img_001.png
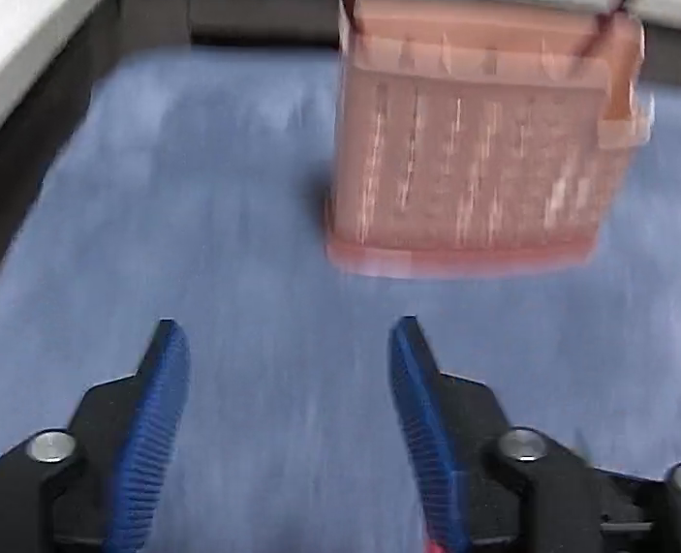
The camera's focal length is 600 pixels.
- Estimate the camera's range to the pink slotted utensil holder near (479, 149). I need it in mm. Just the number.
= 300
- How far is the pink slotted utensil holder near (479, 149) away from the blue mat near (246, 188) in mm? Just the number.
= 173
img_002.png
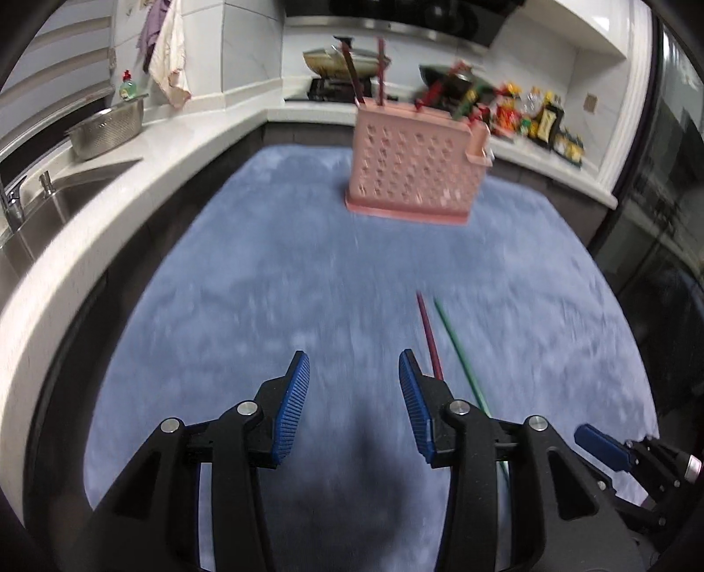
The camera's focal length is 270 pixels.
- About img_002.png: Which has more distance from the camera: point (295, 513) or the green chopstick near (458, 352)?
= green chopstick near (458, 352)
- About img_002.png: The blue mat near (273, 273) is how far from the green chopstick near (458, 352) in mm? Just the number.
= 196
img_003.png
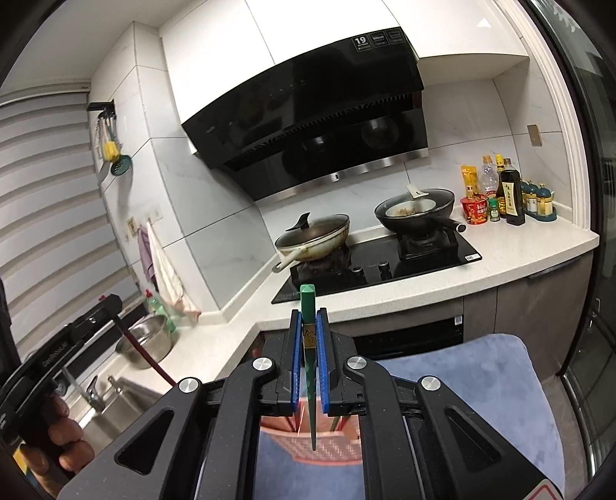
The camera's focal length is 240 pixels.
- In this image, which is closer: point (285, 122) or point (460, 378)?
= point (460, 378)
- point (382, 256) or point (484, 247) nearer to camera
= point (484, 247)
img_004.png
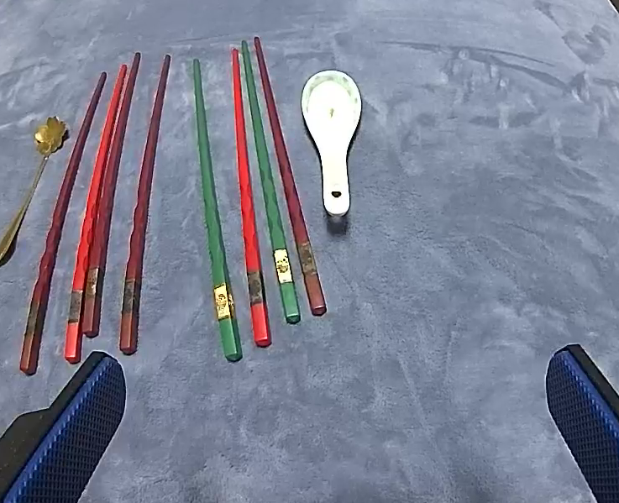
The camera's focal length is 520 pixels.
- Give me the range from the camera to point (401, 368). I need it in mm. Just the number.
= 236
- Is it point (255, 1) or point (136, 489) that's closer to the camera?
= point (136, 489)
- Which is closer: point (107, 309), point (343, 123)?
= point (107, 309)
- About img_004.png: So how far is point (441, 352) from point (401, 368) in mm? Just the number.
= 21
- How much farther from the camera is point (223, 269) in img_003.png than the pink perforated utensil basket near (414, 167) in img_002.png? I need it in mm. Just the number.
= 594
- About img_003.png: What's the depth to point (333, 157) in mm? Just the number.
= 957
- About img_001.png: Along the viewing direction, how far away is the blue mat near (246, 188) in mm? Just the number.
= 405
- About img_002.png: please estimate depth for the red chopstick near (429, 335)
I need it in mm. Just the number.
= 236
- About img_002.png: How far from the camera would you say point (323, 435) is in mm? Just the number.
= 172
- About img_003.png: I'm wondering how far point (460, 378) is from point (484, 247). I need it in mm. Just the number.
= 505
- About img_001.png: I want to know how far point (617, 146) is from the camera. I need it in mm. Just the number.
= 310
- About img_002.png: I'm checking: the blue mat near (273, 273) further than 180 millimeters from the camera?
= Yep.
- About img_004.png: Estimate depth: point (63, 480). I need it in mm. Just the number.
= 83
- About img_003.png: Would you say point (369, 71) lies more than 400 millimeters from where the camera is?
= Yep.
